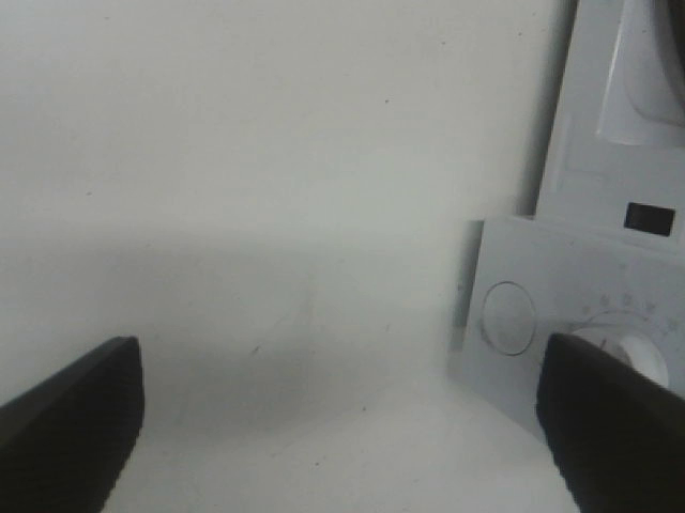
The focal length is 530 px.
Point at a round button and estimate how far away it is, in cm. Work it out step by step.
Pixel: (510, 321)
Endpoints: (508, 282), (508, 355)
Apparent size = 355 - 282 = 73 px
Real size ~ 3.6 cm
Distance from the camera = focal length * real size / apparent size = 530 * 3.6 / 73 = 26.1 cm
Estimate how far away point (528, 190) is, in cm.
31.6
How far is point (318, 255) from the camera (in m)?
0.266
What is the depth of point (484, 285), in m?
0.285
